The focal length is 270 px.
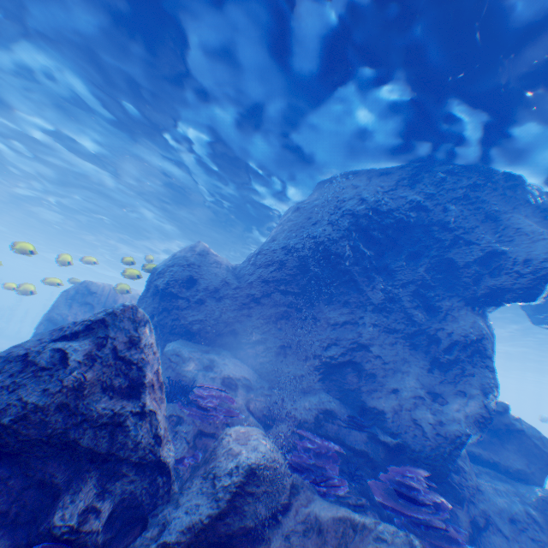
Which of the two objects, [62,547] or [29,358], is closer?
[62,547]

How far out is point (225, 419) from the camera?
6691 millimetres

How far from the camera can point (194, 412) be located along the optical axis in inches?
259

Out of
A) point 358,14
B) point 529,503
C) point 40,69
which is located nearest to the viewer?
point 358,14

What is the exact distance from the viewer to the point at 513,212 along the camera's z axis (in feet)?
30.6

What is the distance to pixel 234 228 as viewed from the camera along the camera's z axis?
733 inches

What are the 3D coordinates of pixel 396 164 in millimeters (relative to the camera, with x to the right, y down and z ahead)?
(4639, -4121, 10344)

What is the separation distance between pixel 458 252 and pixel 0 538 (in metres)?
12.1

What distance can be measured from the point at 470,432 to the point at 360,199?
7.45 metres

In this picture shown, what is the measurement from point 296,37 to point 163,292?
8.58m

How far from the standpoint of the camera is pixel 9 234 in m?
34.9

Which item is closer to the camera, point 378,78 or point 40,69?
point 378,78

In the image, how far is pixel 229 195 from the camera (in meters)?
14.9

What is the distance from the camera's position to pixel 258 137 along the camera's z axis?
34.8 ft

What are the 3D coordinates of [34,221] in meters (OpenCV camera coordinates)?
(-23.94, -5.27, 27.41)

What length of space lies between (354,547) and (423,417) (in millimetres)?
4264

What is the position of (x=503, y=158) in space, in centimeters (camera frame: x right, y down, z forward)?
(763, -382, 909)

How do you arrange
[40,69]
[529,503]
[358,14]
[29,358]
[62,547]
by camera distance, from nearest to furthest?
[62,547] → [29,358] → [358,14] → [529,503] → [40,69]

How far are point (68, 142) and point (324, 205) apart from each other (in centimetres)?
1329

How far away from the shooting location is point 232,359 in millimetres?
9203

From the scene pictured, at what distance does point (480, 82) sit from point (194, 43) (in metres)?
7.87

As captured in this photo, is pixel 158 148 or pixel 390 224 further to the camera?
pixel 158 148

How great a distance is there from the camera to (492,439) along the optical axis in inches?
362
